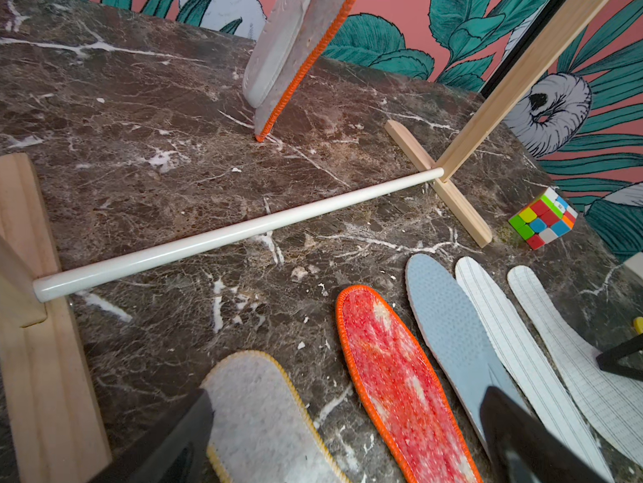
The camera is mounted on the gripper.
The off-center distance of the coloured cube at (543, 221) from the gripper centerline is two hundred eighty-eight millimetres to the right.
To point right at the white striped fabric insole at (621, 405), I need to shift three hundred seventeen millimetres to the right and two hundred eleven millimetres down.
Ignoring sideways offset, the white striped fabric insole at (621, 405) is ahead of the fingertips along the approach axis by one hundred forty-three millimetres.
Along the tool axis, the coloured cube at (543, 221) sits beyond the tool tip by three hundred ten millimetres.
